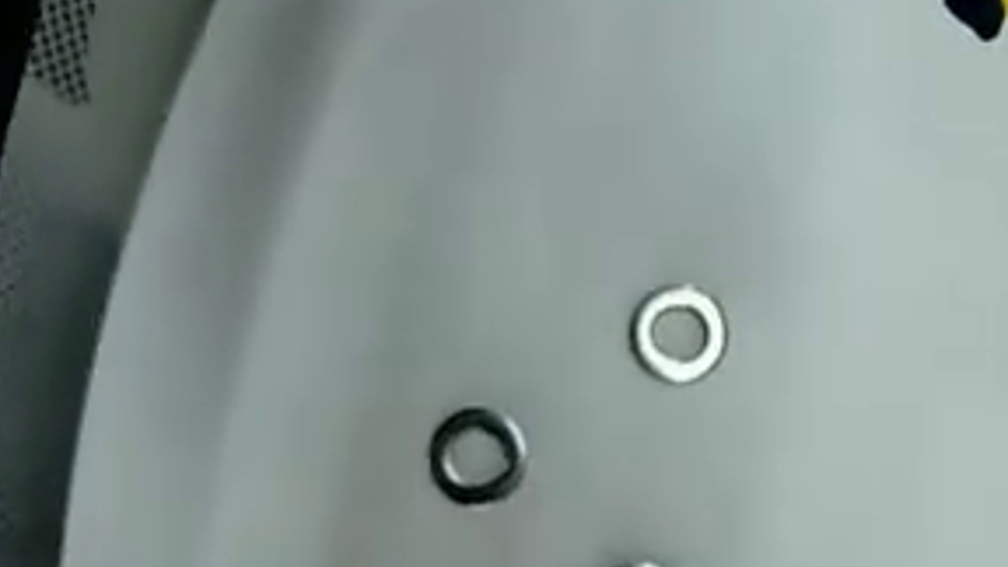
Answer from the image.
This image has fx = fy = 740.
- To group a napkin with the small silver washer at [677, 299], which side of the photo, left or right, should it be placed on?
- Right.
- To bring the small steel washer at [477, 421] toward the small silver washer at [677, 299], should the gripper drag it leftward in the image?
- No.
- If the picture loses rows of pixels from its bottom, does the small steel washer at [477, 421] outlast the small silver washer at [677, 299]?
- No.
